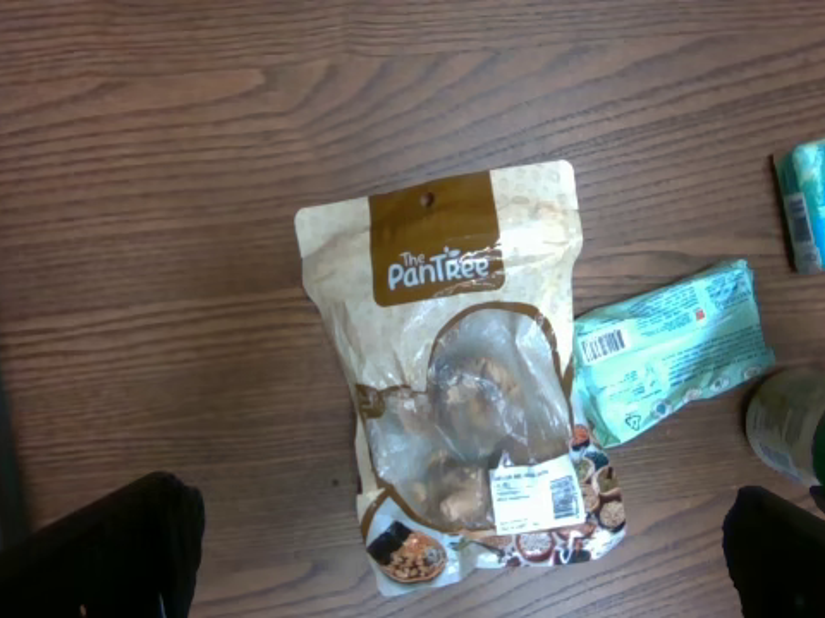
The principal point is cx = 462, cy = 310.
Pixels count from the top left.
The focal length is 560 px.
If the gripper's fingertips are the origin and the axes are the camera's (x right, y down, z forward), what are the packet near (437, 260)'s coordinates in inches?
-0.5, -2.4, 7.7
